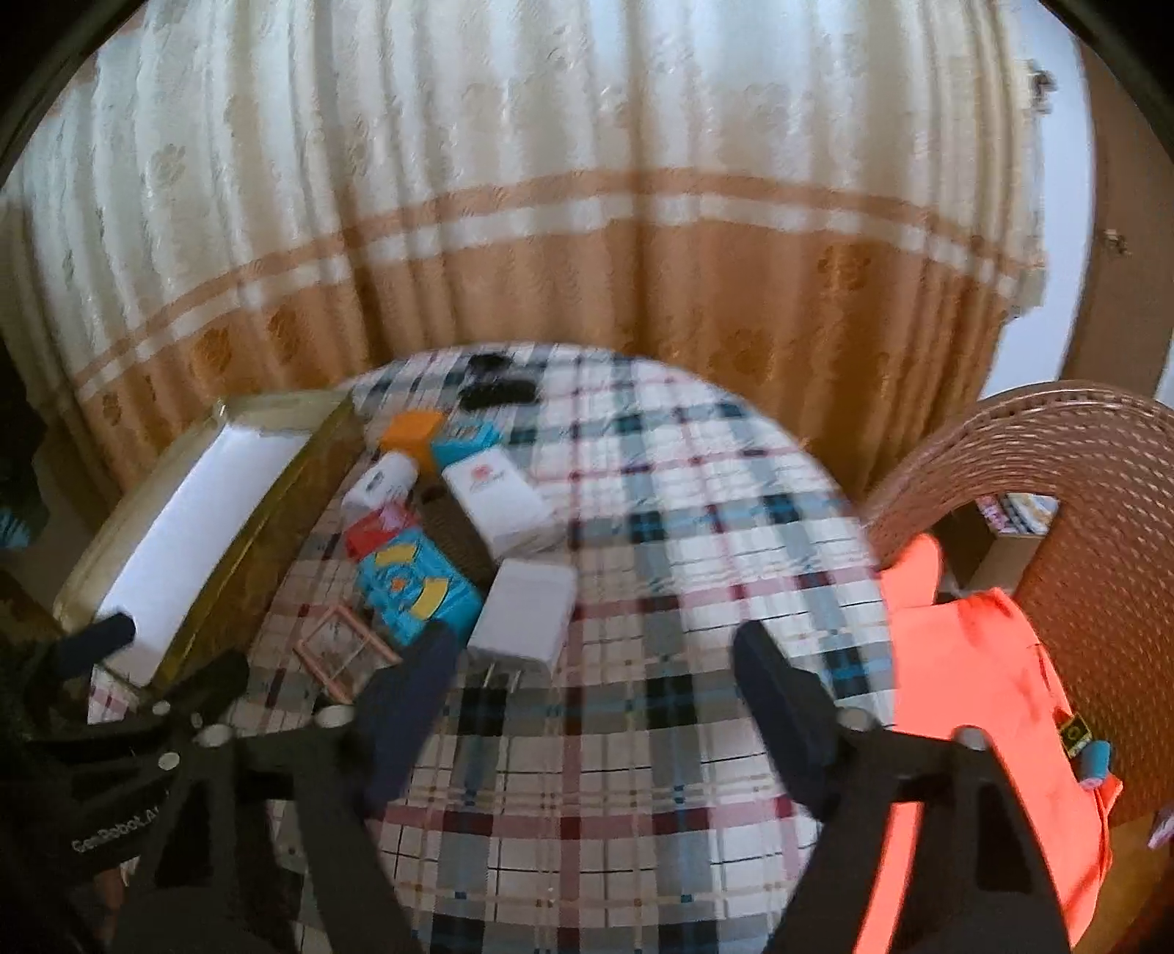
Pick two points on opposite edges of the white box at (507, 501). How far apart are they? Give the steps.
Physical size ≈ 4.0 cm
Edges: (473, 523), (533, 486)
Apparent size = √((533 - 473)² + (523 - 486)²) = 70 px
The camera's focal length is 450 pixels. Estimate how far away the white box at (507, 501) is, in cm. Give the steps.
Distance = focal length × physical size / apparent size = 450 × 4.0 / 70 = 25.7 cm
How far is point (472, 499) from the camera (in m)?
0.252
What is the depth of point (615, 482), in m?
0.290
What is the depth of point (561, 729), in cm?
17.3
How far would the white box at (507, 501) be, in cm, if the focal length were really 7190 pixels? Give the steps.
Distance = focal length × physical size / apparent size = 7190 × 4.0 / 70 = 410.9 cm
